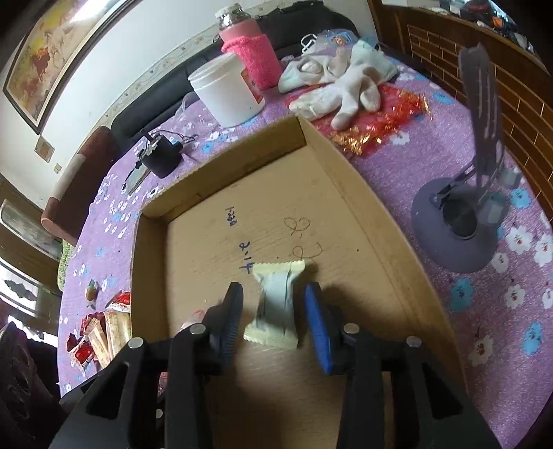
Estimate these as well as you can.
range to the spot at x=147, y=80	108 centimeters
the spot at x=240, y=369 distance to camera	13 centimeters
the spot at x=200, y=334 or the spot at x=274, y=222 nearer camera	the spot at x=200, y=334
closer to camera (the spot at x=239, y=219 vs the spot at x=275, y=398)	the spot at x=275, y=398
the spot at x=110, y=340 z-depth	17 centimeters
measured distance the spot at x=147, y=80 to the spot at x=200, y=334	182 centimeters
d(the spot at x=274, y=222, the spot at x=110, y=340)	24 centimeters
